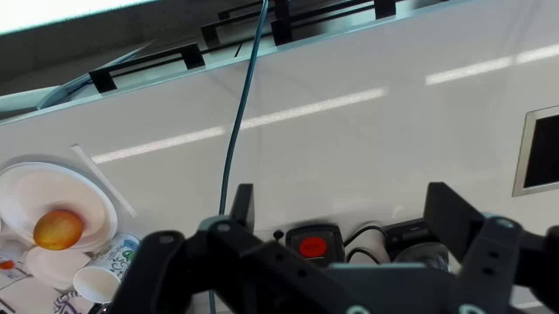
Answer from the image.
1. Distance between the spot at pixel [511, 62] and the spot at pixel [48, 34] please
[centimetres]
155.5
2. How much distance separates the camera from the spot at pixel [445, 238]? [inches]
5.6
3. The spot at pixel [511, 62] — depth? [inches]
20.0
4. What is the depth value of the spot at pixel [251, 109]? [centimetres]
54.1
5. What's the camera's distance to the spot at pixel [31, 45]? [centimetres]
131.3
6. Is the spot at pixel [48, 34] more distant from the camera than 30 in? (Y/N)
Y
